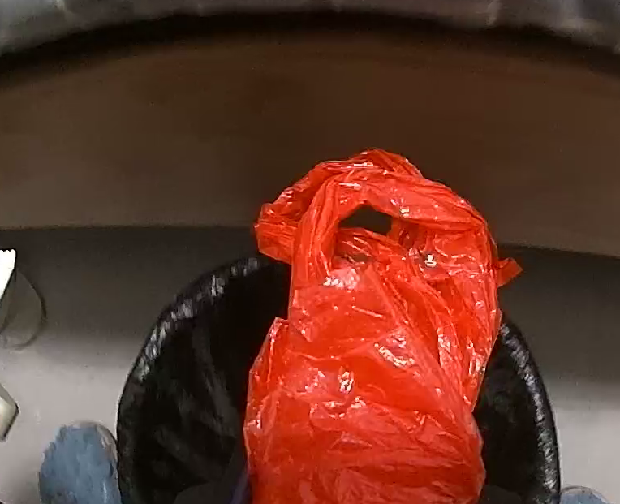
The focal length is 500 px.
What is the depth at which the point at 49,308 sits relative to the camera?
0.649m

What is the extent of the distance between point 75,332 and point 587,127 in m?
0.640

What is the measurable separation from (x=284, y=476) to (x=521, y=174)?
0.213 meters

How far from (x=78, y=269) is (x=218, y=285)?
0.432 m

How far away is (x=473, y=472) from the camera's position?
8.2 cm

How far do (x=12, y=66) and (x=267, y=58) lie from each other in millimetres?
135

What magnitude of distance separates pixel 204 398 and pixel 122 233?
0.387m

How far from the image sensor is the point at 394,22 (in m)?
0.178

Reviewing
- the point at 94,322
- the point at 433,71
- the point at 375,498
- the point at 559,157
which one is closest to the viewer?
the point at 375,498

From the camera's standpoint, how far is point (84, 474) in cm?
50.4

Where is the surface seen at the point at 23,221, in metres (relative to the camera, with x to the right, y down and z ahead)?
(-0.246, -0.034, 0.381)

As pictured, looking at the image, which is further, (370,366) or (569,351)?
(569,351)

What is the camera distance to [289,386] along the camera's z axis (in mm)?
93

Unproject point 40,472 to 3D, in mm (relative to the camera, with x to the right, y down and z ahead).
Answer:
(-347, 262, 521)

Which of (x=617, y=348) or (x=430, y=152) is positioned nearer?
(x=430, y=152)

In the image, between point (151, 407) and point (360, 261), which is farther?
point (151, 407)

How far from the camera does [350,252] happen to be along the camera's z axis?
106mm

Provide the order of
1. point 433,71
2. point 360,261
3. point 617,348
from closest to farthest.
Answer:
point 360,261 → point 433,71 → point 617,348

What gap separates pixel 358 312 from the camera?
0.096 meters

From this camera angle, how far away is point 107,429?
56.2 centimetres

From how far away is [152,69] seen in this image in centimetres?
20.7

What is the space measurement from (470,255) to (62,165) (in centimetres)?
27.1

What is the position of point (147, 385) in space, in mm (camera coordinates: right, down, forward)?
(-109, 85, 311)
